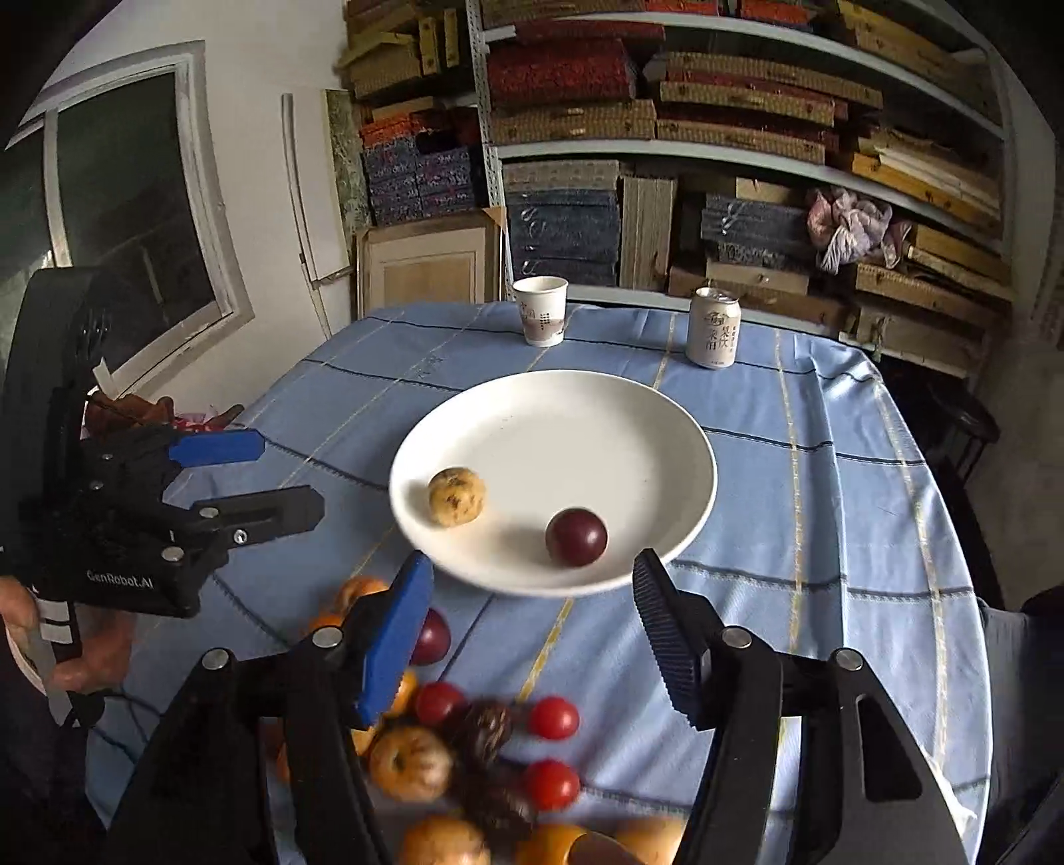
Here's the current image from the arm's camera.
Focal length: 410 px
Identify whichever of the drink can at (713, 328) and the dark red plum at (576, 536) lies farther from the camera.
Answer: The drink can
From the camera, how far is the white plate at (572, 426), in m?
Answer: About 0.387 m
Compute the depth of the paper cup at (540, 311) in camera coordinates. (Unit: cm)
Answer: About 50.6 cm
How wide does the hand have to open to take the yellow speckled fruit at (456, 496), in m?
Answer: About 0.041 m
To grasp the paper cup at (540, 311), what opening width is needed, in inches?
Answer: About 2.4 in
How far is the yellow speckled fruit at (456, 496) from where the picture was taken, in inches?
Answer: About 10.8 in
